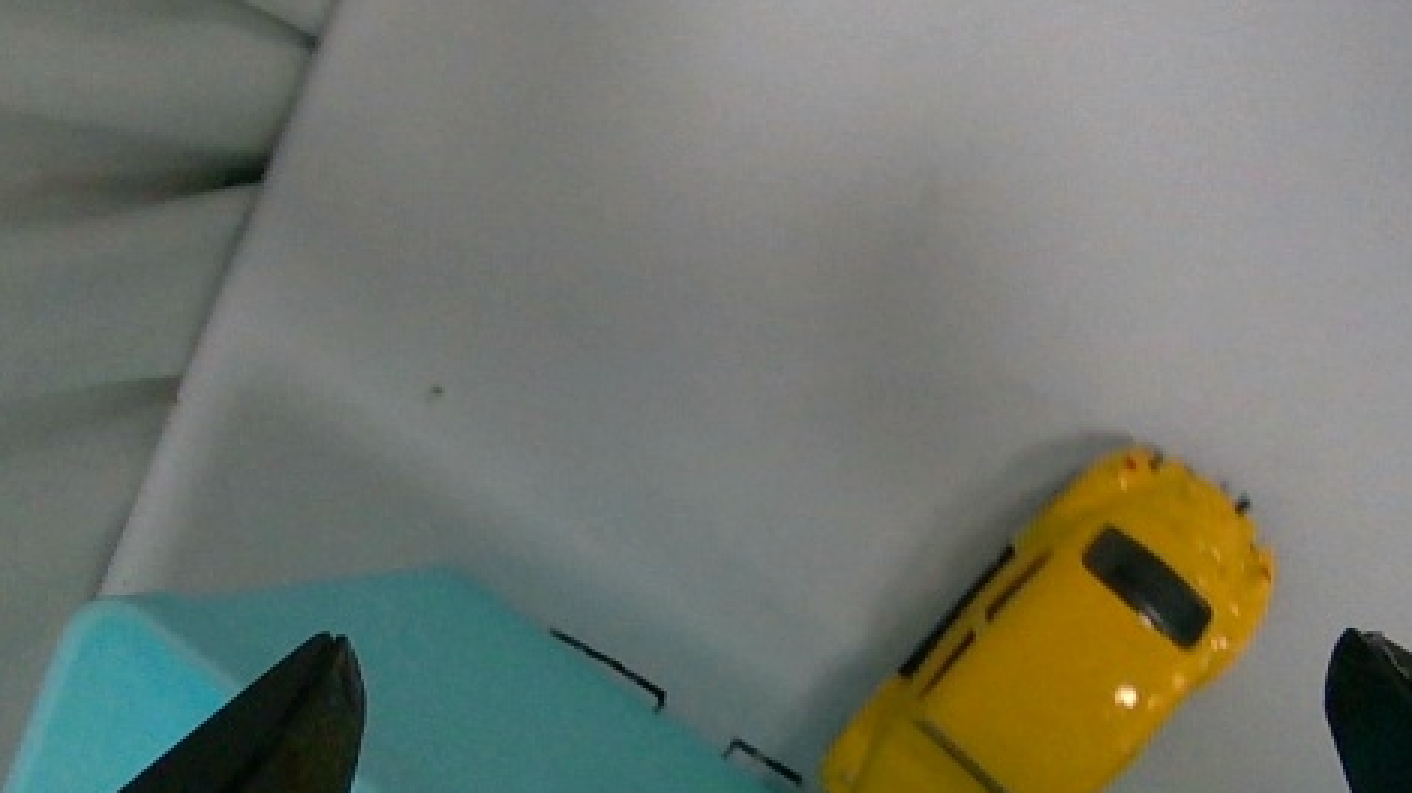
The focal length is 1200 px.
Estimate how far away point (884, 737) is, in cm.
25.2
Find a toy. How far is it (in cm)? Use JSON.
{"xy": [1055, 677], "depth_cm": 22.5}
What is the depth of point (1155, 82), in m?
0.26
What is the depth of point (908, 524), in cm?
27.7
